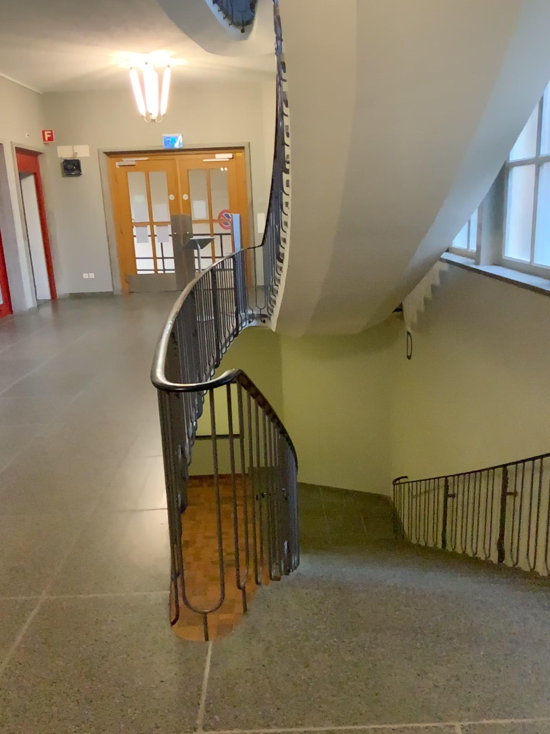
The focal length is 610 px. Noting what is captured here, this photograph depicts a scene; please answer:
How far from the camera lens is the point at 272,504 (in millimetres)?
3145

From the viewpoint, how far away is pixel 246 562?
221 centimetres

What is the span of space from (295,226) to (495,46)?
2.04 metres

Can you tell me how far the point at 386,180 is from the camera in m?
4.28

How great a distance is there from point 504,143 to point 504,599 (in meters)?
2.98

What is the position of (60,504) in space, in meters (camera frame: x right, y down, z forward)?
(-1.09, 0.74, 3.08)

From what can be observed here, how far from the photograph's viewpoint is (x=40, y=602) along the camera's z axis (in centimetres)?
231

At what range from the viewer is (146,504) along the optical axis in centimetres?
303

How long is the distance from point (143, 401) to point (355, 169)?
228 cm

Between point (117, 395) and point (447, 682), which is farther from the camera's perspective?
point (117, 395)

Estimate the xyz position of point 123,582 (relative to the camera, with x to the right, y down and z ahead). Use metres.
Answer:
(-0.60, 0.88, 2.40)

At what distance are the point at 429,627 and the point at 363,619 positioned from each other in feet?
0.73

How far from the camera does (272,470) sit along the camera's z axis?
3145 mm

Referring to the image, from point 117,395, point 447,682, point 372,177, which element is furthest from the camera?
point 117,395

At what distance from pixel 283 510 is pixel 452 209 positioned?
9.65ft

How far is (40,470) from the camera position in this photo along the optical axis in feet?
11.5

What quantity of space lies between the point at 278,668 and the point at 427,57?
295 centimetres

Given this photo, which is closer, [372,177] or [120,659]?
[120,659]

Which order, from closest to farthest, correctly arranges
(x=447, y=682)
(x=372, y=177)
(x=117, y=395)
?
(x=447, y=682) < (x=372, y=177) < (x=117, y=395)

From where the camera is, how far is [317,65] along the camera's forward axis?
130 inches

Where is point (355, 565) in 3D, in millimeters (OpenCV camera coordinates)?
(450, 1138, 3354)

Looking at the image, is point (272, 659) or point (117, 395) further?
point (117, 395)

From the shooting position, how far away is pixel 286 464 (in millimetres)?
3320
